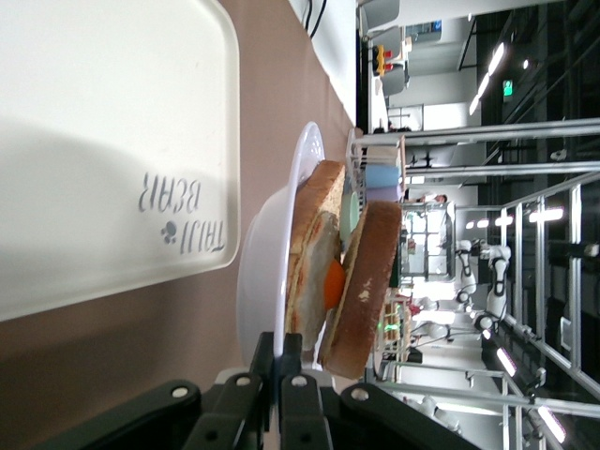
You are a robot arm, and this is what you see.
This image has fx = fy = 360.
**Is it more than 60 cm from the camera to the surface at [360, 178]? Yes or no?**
yes

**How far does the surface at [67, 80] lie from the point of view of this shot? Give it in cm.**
21.4 cm

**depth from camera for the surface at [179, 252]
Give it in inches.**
12.5 in

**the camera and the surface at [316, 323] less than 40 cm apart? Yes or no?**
yes

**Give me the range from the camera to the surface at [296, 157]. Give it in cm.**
18.4 cm

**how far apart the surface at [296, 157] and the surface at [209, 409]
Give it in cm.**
12.0 cm

